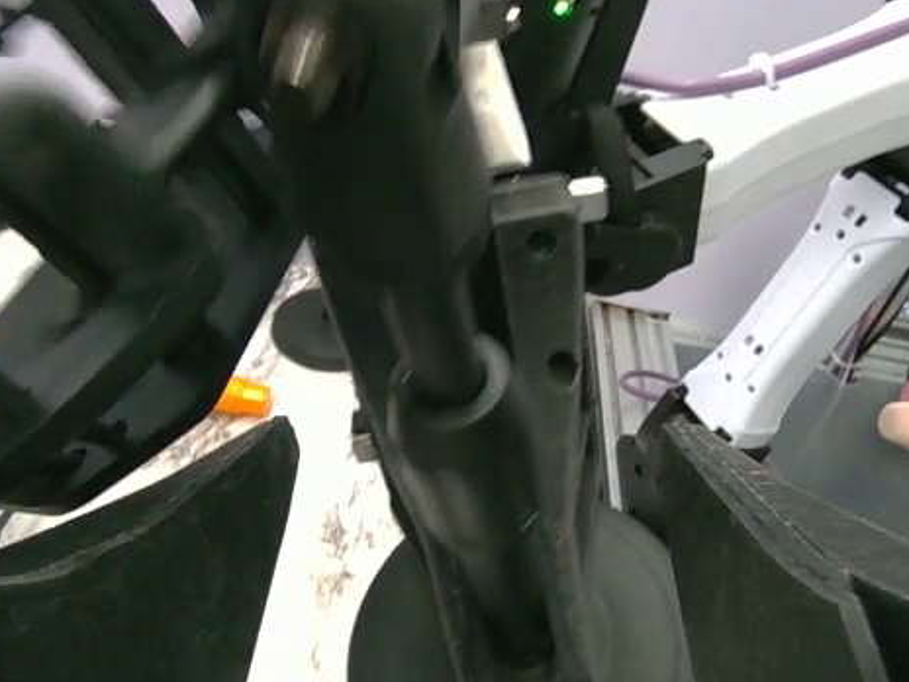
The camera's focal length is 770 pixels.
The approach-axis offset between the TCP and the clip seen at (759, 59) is 249 mm.
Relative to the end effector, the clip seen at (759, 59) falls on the right.
